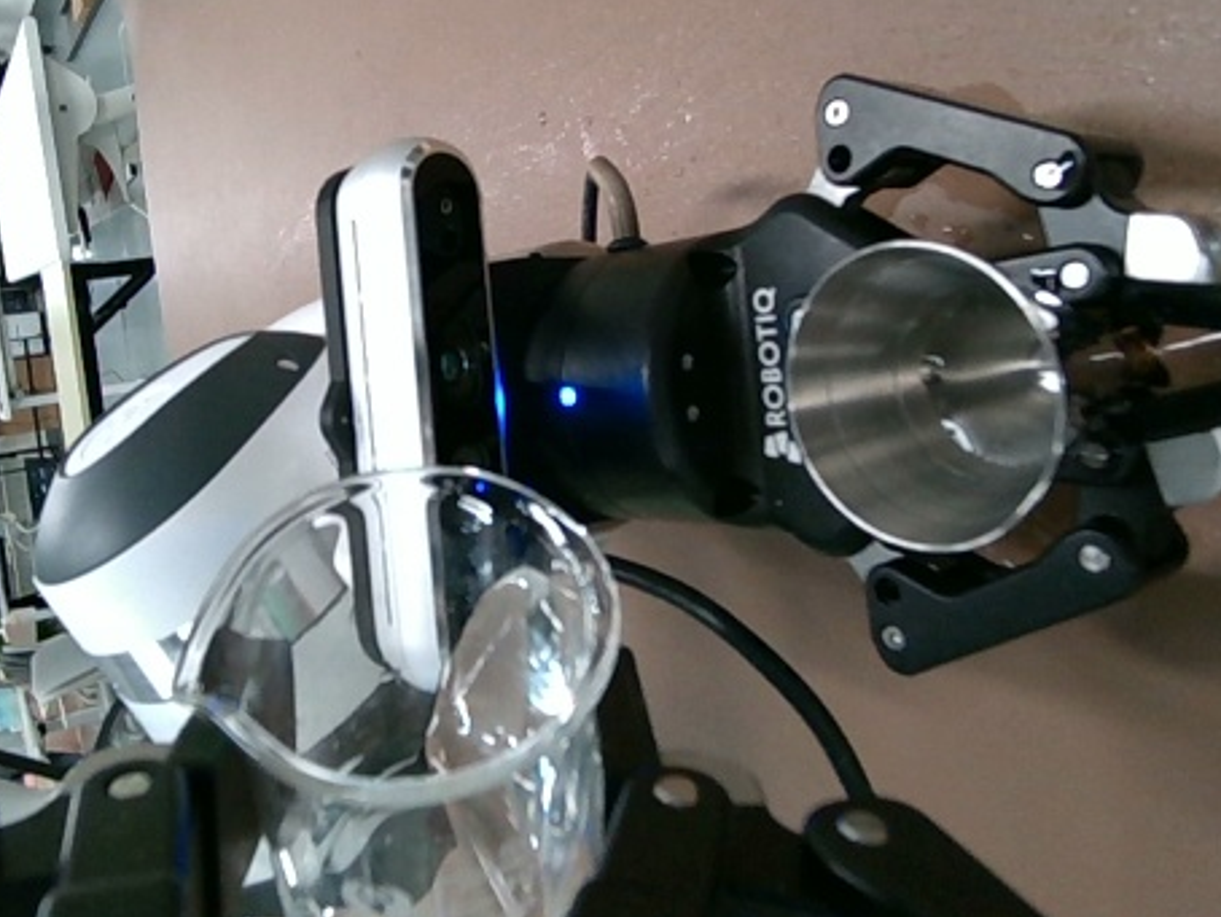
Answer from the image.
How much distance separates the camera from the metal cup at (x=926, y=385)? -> ~20.5 centimetres
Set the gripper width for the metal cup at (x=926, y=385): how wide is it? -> ~4.9 centimetres
